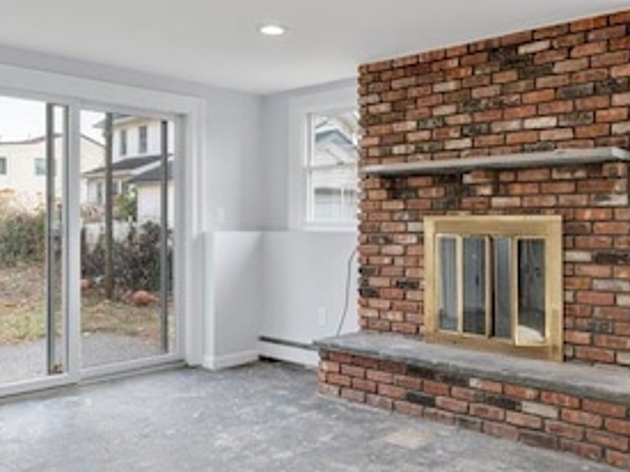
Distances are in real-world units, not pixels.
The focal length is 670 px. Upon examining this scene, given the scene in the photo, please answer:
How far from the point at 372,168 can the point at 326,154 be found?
3.69 ft

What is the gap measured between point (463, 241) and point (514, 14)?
1385mm

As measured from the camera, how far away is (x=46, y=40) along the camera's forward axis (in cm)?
430

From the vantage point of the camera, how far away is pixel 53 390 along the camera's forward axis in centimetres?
477

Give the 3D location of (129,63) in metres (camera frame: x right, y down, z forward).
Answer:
(-1.27, -1.21, 4.86)

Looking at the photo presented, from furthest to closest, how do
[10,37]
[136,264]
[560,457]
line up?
[136,264]
[10,37]
[560,457]

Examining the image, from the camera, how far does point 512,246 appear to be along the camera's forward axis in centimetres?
389

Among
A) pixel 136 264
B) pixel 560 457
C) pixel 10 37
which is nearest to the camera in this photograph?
pixel 560 457

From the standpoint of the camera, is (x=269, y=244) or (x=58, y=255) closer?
(x=58, y=255)

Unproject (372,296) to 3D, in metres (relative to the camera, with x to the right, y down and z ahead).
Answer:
(0.42, 0.43, 4.76)

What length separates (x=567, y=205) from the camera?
367cm

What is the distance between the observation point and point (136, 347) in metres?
5.36

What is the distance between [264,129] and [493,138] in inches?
97.9

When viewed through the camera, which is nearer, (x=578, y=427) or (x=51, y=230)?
(x=578, y=427)

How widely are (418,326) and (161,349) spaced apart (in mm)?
2172

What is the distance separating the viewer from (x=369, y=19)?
3.73 metres

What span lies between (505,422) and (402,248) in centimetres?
144

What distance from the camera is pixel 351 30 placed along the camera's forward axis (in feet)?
13.0

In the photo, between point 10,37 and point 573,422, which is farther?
point 10,37

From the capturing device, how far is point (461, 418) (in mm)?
3739

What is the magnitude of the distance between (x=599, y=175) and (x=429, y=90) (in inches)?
52.4

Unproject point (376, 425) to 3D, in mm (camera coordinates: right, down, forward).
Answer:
(367, 1076, 3838)

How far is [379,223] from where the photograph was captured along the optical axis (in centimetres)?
471
